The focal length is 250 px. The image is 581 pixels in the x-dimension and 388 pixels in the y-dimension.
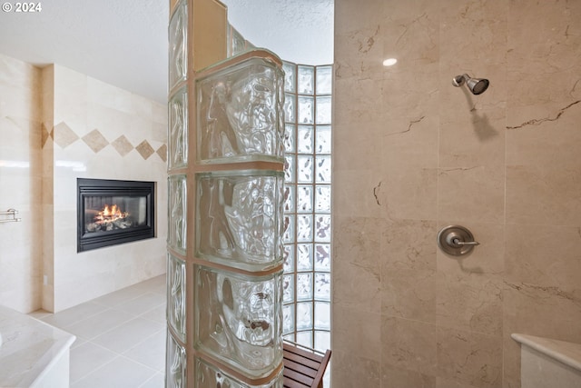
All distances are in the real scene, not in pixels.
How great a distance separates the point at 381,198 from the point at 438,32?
772mm

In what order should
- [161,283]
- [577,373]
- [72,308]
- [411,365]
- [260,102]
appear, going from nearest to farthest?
[260,102] < [577,373] < [411,365] < [72,308] < [161,283]

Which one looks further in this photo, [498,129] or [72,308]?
[72,308]

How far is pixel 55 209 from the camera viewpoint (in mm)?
2363

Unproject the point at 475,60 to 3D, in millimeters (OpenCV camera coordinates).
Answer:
(781, -564, 1054)

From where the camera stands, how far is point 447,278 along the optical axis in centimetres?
111

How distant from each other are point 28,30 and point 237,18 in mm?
1575

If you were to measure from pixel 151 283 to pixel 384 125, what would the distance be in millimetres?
3343

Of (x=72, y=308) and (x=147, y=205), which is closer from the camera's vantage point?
(x=72, y=308)

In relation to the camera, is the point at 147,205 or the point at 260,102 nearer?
the point at 260,102

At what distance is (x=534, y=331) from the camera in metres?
1.00

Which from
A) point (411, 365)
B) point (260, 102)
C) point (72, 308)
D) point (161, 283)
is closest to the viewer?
point (260, 102)

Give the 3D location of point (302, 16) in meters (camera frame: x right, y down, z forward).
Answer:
(0.07, -1.08, 1.52)

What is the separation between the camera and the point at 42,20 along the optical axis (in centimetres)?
168

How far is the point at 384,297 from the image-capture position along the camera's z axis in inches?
47.6

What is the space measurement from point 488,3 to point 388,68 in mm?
435

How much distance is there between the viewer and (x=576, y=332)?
3.13 feet

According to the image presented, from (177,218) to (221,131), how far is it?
8.9 inches

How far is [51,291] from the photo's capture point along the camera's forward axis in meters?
2.37

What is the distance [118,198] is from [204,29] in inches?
124

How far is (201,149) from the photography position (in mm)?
479

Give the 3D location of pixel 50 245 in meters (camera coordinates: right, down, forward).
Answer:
(-2.28, 0.49, 2.37)

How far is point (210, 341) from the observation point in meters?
0.48
